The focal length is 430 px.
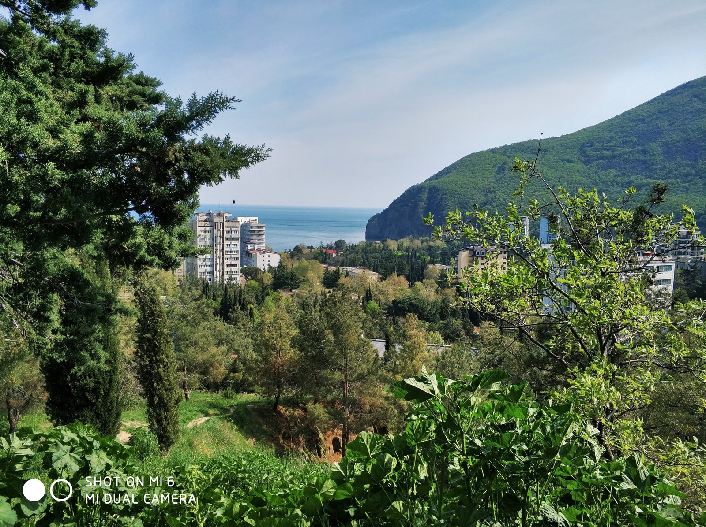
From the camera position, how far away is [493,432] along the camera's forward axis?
865mm

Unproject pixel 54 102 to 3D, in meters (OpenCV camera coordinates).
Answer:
(-2.46, -1.32, 3.58)

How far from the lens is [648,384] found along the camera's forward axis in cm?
208

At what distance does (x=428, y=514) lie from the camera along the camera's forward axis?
845mm

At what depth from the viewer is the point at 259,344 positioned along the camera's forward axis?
52.2 feet

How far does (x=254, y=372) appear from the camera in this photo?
15.9 m

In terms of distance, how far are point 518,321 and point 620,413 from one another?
783mm

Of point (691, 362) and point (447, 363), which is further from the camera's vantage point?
point (447, 363)

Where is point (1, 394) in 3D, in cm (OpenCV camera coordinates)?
(-662, 247, 819)

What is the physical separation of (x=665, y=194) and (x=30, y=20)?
619 cm

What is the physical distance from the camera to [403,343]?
17641 millimetres

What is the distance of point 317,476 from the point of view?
42.2 inches

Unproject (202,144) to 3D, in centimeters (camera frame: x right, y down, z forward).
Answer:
(-101, -80, 292)

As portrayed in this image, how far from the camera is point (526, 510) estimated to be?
2.70 ft

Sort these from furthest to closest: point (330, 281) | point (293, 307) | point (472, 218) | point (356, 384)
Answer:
point (330, 281) > point (293, 307) > point (356, 384) > point (472, 218)

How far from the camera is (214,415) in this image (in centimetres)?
1375

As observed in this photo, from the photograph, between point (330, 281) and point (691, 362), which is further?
point (330, 281)

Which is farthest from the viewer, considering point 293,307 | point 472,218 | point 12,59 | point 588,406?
point 293,307

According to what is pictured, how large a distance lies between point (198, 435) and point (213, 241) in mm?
51461

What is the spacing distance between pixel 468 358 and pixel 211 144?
11302 millimetres

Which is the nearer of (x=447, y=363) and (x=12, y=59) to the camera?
(x=12, y=59)

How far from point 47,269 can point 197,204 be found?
2.42 meters

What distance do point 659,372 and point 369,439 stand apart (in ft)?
6.81
